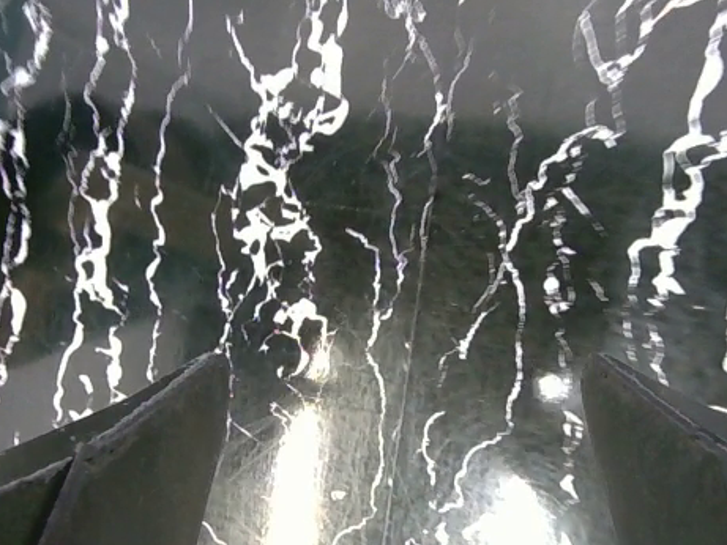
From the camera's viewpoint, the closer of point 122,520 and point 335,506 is point 122,520.
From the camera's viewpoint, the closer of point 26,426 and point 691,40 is point 691,40.
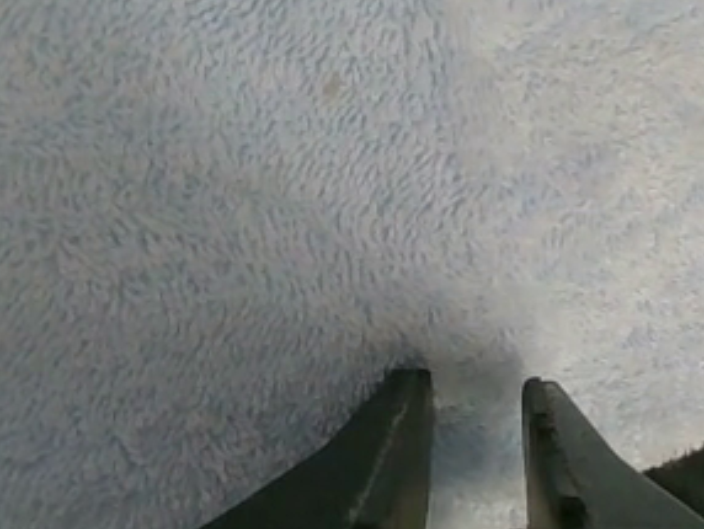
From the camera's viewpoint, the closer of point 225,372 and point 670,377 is point 225,372.
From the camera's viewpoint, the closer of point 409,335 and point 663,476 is point 409,335.
